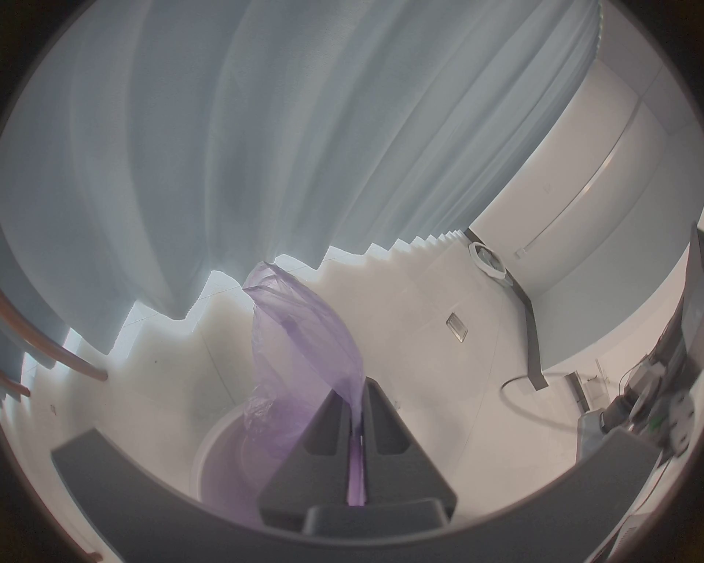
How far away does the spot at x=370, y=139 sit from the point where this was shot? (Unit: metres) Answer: 0.339 m
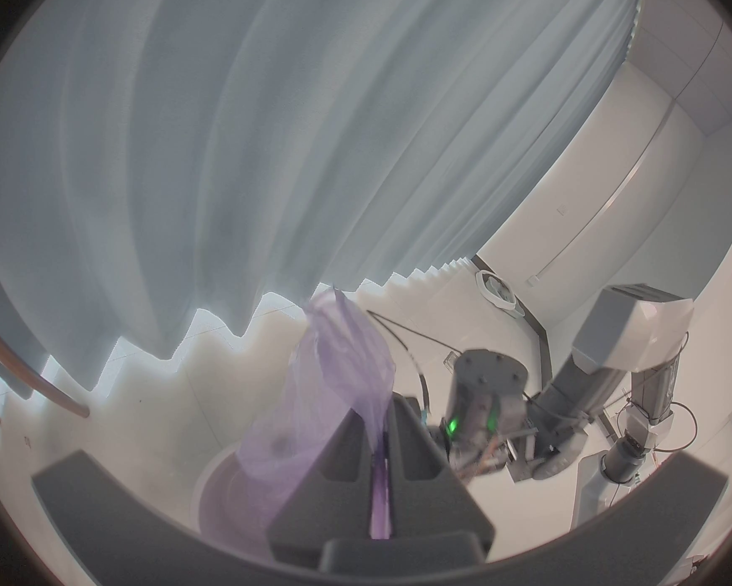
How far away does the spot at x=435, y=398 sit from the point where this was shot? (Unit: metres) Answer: 0.706 m
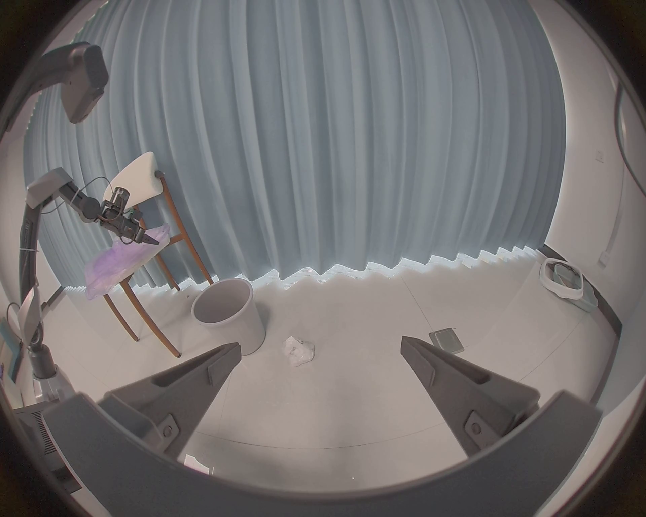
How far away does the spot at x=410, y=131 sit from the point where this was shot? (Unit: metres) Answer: 0.588 m
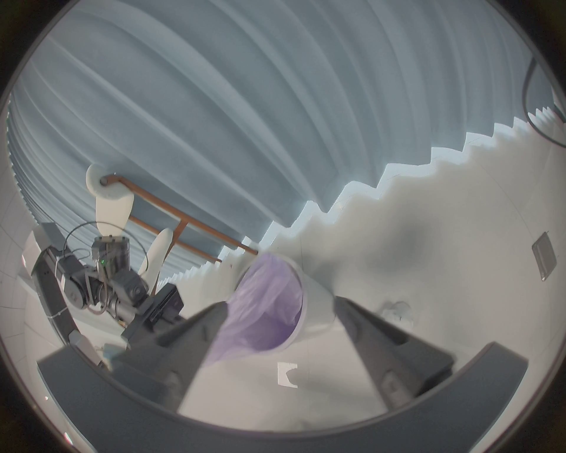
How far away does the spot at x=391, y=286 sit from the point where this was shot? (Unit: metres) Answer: 0.359 m
